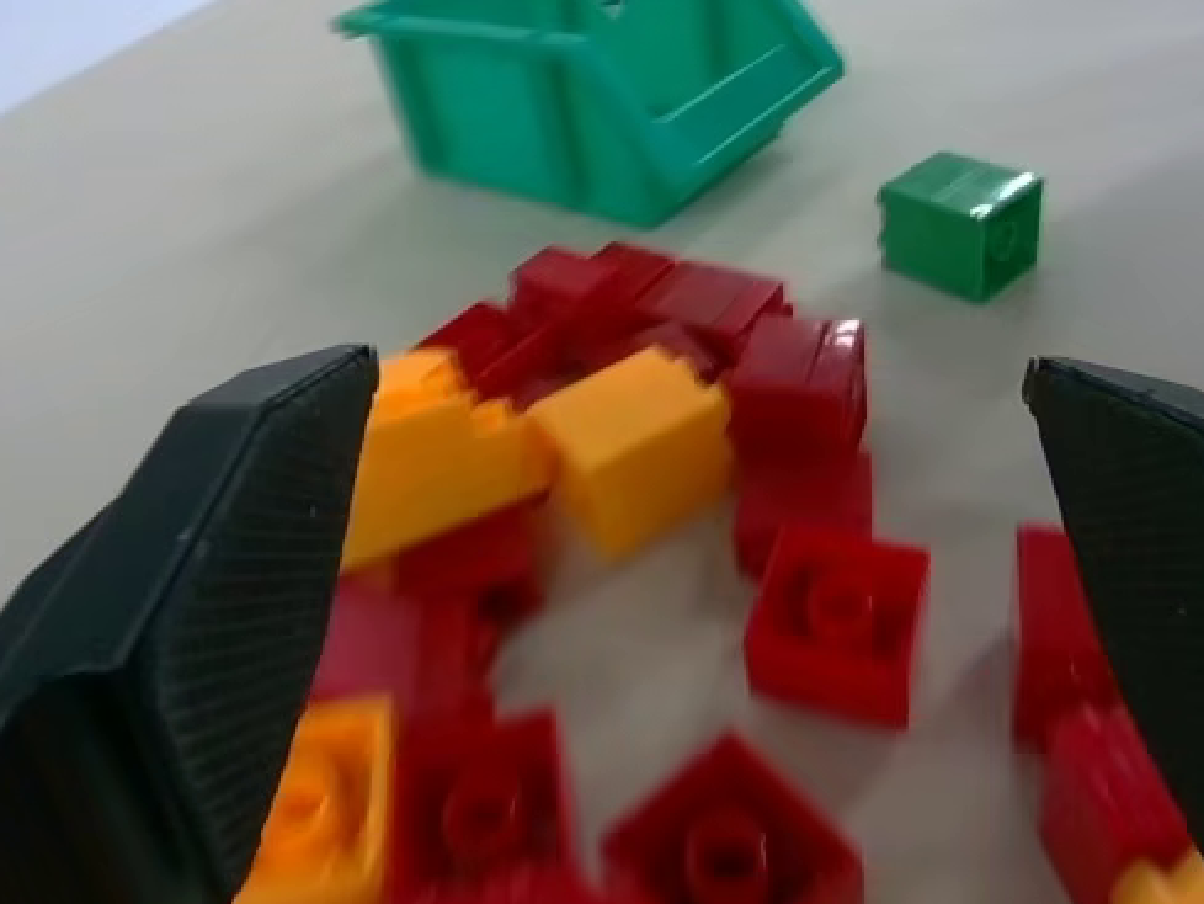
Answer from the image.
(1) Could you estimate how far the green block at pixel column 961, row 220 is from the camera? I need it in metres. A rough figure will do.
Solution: Estimated at 0.27 metres.
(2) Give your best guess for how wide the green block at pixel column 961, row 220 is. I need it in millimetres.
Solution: Around 46 millimetres across.
